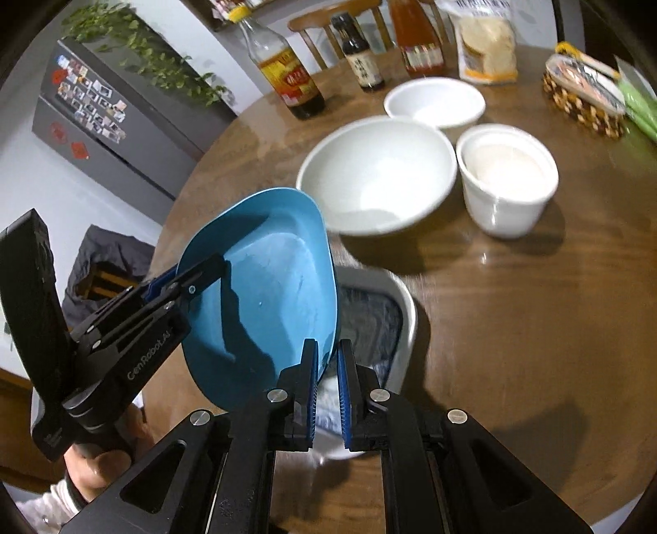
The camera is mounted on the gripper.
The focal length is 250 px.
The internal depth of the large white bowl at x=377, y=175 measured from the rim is 5.0cm.
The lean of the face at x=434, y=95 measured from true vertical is 24°.
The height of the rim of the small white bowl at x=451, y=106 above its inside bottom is 4.2cm.
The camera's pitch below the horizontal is 54°.
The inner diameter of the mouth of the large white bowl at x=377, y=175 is 12.8cm.
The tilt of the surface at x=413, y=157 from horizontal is 51°.
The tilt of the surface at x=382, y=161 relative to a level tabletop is 45°.
